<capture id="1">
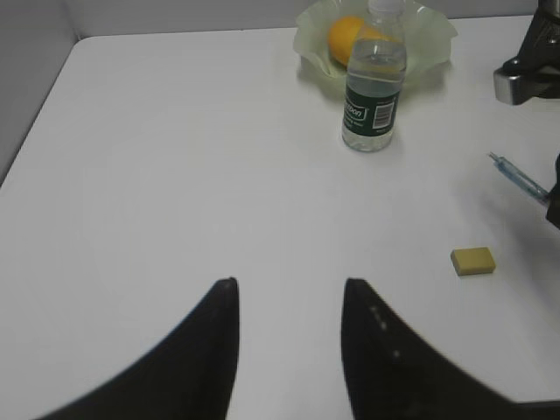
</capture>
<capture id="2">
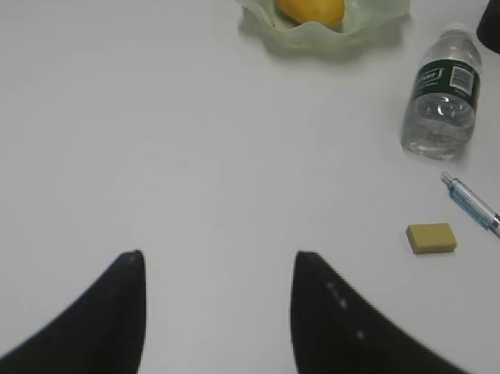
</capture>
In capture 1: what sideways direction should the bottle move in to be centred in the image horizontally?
Left

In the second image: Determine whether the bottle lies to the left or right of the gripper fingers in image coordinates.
Right

